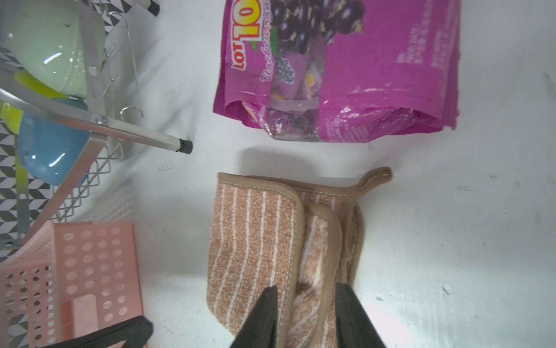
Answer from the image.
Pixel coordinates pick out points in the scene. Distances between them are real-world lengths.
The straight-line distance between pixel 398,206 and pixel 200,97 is 23.8 cm.
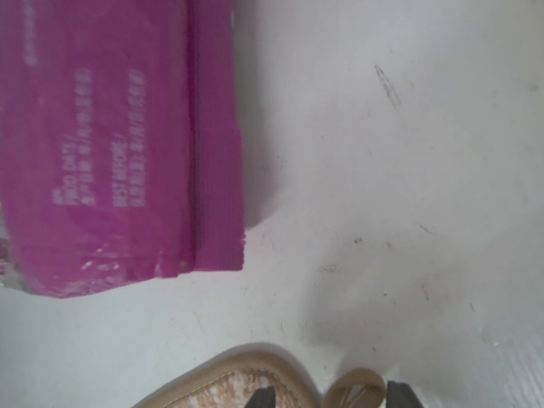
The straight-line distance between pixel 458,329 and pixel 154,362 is 13.6 cm.
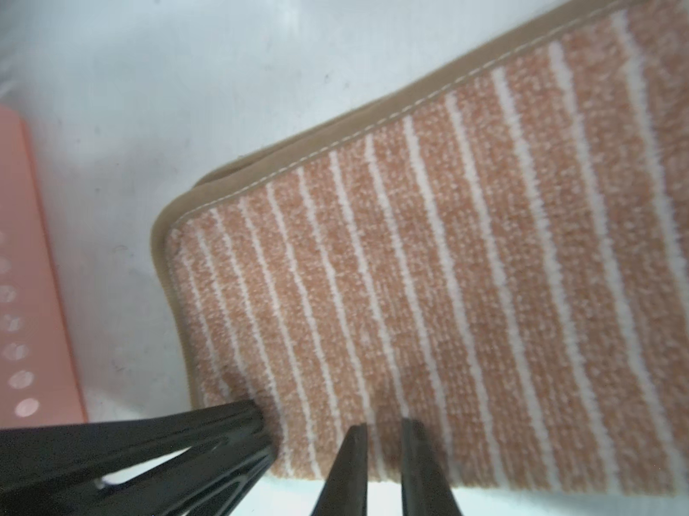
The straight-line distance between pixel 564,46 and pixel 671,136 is 3.5 cm.
